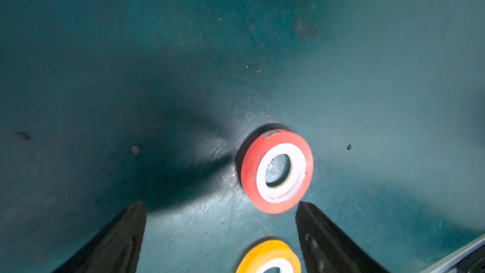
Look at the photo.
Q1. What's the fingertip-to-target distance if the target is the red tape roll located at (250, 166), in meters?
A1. From the fingertips, the distance to the red tape roll located at (250, 166) comes to 0.033m.

